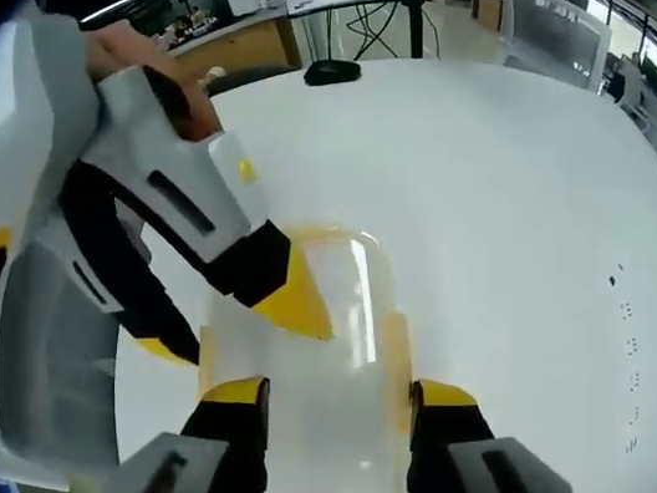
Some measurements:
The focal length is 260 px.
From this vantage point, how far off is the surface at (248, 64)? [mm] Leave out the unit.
1452
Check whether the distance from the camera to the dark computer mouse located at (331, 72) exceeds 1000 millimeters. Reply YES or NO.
NO
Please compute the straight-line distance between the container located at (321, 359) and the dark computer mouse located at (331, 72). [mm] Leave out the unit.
436
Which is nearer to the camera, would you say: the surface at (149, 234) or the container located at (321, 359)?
container located at (321, 359)
